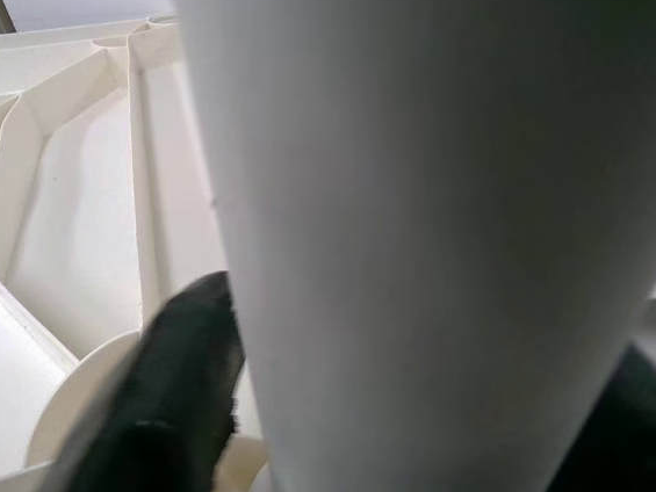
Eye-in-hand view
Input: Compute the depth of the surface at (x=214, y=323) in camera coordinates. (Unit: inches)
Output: 2.8 in.
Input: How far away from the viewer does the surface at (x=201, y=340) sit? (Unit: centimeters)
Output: 6.9 cm.
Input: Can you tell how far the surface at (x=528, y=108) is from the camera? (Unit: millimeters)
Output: 42 mm.
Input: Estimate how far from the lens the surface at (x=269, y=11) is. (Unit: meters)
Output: 0.047 m.
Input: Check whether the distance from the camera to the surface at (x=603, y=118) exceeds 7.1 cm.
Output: No.
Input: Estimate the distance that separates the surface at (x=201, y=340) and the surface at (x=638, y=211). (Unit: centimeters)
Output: 5.7 cm.
